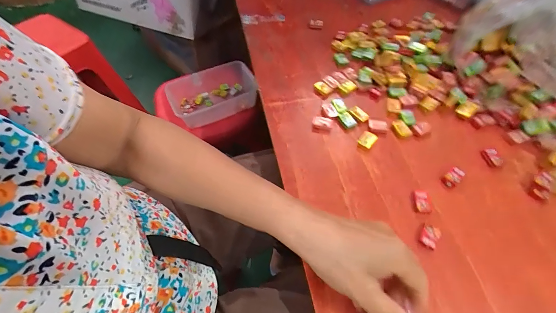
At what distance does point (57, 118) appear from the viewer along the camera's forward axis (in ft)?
0.64

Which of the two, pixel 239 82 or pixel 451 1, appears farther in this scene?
pixel 239 82

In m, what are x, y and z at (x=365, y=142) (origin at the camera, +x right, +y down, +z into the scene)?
(0.117, -0.019, 0.365)

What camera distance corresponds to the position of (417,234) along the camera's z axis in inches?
11.83

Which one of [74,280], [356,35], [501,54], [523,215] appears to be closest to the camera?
[74,280]

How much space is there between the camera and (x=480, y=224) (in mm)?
303

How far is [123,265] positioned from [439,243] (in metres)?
0.30

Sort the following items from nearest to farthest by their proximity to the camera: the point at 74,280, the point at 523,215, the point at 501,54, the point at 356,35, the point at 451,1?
the point at 74,280 < the point at 523,215 < the point at 501,54 < the point at 356,35 < the point at 451,1

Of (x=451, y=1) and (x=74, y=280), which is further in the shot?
(x=451, y=1)

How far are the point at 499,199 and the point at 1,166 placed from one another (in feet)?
1.47

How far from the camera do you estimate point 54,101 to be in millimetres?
193

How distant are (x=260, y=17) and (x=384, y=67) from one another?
0.839ft

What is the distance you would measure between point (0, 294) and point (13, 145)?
8.2 centimetres

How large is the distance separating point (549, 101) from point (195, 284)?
0.53 meters

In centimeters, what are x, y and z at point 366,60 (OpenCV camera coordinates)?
(14.6, -16.0, 45.6)

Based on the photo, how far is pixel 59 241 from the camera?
0.18 m

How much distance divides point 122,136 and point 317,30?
1.370ft

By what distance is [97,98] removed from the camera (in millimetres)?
245

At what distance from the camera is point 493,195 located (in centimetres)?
32.6

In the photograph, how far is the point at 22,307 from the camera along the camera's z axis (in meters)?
0.16

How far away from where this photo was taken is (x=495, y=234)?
295 millimetres

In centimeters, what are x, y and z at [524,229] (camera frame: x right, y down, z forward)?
(26.7, 7.9, 29.9)

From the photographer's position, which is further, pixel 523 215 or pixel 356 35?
pixel 356 35
